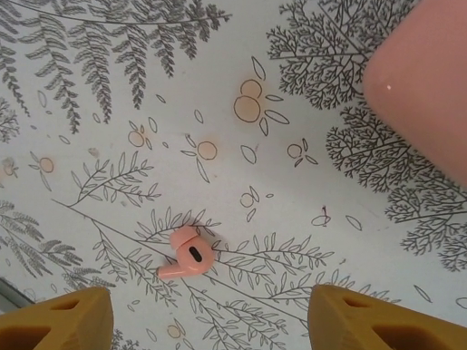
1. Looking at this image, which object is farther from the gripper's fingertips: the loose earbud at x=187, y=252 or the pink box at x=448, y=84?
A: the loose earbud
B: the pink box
B: the pink box
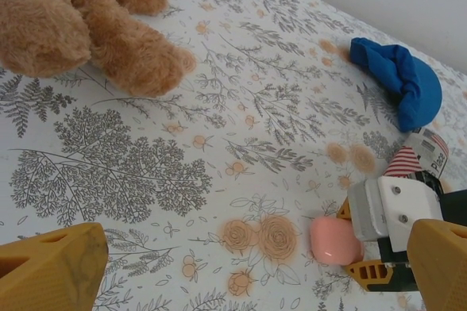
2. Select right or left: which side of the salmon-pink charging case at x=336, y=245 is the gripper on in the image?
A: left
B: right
A: left
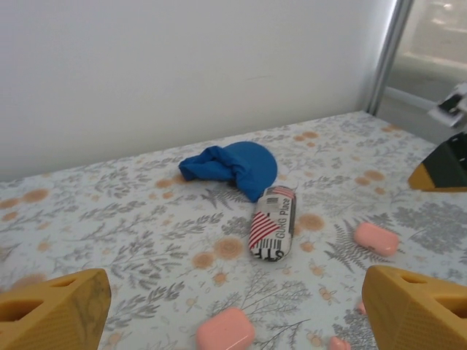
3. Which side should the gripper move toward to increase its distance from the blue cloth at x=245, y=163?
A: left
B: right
A: left
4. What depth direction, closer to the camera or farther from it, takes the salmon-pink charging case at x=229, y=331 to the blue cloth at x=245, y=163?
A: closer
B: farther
B: farther
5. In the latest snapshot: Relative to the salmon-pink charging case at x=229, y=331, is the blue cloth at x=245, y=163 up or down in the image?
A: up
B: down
A: up
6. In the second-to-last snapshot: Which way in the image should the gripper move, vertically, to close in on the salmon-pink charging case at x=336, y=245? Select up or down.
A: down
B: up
A: down
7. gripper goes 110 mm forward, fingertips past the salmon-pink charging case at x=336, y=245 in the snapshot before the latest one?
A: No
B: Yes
A: No
